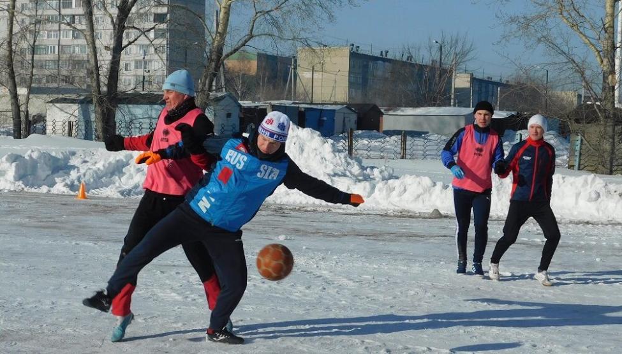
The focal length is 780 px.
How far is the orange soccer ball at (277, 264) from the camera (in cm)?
569.5
